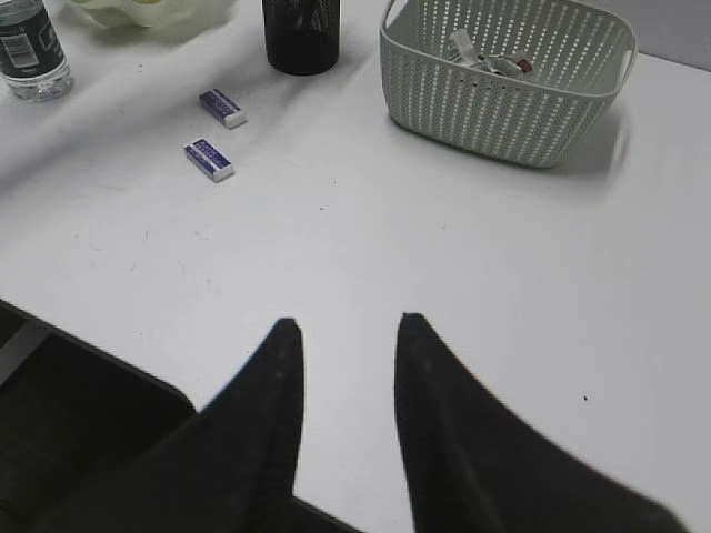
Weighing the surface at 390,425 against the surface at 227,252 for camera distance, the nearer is the surface at 390,425.
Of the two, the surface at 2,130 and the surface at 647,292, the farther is the surface at 2,130.
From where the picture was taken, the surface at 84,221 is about 43.2 centimetres away.
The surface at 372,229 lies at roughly 43.7 centimetres from the camera.
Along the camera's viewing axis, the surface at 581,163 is 49.4 centimetres out.
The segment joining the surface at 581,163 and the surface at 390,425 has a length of 30.3 centimetres.
